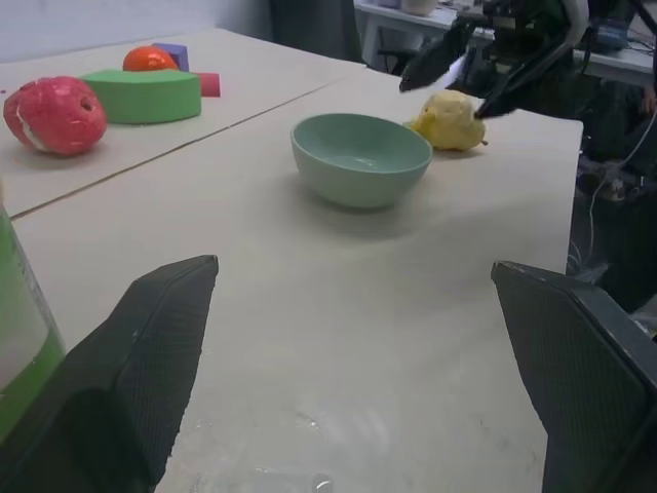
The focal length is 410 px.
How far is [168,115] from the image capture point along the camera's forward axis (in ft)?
1.501

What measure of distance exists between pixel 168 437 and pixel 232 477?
125 mm

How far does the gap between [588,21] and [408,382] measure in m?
0.256

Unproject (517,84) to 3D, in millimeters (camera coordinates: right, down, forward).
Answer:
(132, -114, 279)

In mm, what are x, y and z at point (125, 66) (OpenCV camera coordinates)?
(-240, -216, 475)

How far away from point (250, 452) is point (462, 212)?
28.0 cm

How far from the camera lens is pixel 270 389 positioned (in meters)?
0.212

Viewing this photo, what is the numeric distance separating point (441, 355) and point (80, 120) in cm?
34.7

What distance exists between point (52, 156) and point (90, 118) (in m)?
0.055

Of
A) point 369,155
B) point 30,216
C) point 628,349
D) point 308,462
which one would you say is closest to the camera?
point 628,349

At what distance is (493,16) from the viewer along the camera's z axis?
0.929 ft

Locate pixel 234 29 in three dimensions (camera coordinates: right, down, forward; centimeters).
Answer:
(-20.1, -47.1, 86.1)

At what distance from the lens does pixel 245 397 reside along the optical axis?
0.207m

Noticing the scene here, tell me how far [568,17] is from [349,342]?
0.250 m

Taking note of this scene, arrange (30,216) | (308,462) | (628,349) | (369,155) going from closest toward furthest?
(628,349), (308,462), (30,216), (369,155)

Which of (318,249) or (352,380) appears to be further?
(318,249)

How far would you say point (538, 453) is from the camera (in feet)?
0.645

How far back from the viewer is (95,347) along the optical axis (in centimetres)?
6.1

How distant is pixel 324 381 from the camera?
219 millimetres

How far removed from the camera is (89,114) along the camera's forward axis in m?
0.352

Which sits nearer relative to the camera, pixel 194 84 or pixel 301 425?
pixel 301 425

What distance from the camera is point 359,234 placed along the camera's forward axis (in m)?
0.328

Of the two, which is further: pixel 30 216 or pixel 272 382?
pixel 30 216
